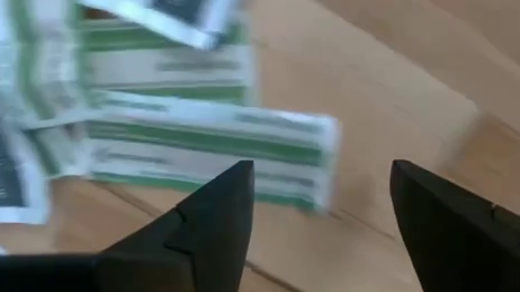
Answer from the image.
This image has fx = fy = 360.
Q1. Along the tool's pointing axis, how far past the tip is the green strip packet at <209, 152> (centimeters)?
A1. 1.4 cm.

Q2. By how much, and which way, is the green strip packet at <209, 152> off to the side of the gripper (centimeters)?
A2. Left 3.9 cm.

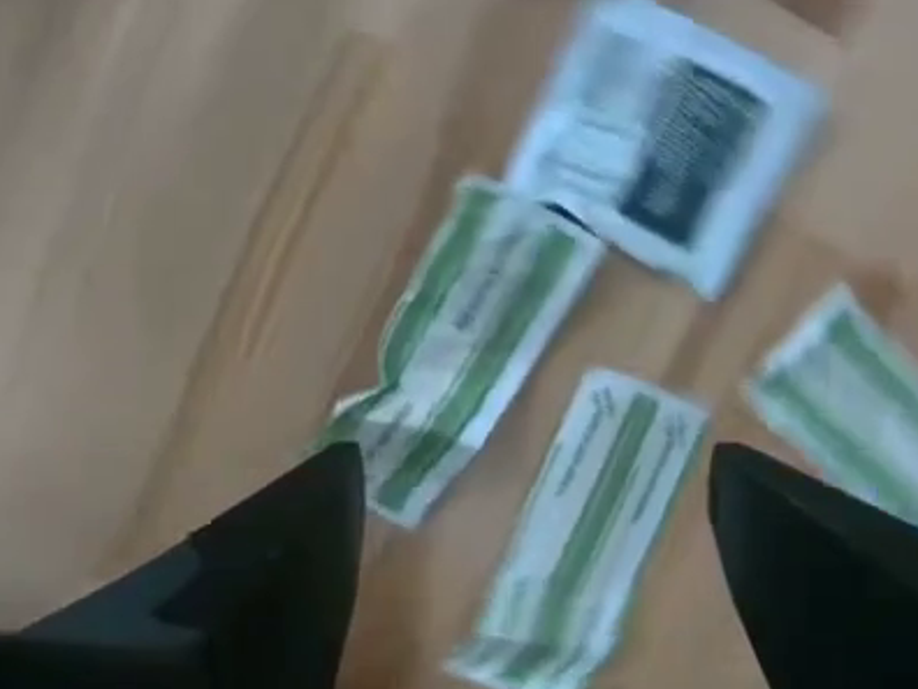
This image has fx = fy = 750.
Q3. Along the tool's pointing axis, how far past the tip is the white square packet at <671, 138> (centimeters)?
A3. 7.6 cm.

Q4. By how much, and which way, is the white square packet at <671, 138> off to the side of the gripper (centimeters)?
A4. Right 3.3 cm.

